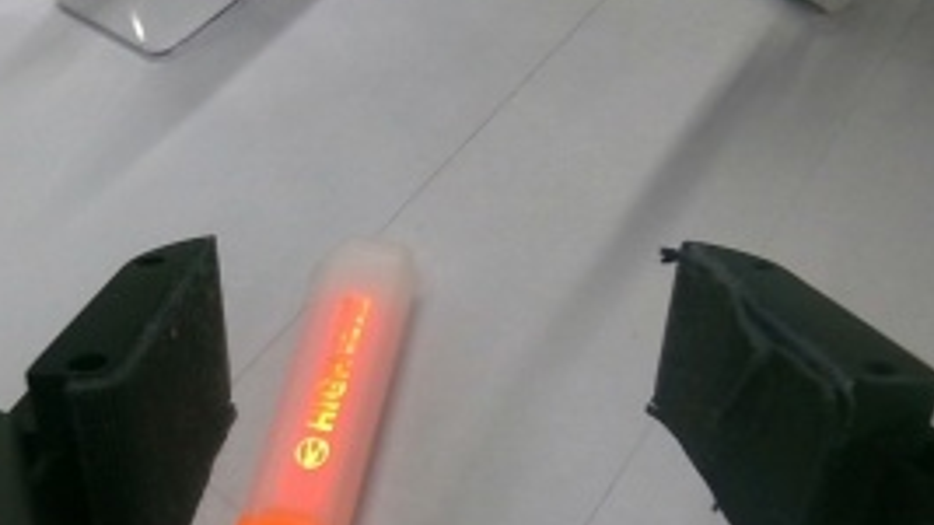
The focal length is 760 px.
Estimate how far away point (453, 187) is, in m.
0.227
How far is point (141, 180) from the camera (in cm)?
23.2
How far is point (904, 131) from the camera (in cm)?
23.5
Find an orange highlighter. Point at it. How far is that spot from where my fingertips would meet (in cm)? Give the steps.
Where the fingertips would meet: pixel (429, 335), depth ≈ 10.8 cm
Orange highlighter: pixel (330, 474), depth ≈ 17.2 cm
Ahead = object depth - fingertip depth = 17.2 - 10.8 = 6.4 cm
Right of the fingertips ≈ -1.9 cm
Down from the fingertips ≈ 2.9 cm
Straight-line distance = sqrt(ahead^2 + right^2 + down^2) = sqrt(6.4^2 + (-1.9)^2 + 2.9^2) = 7.3 cm
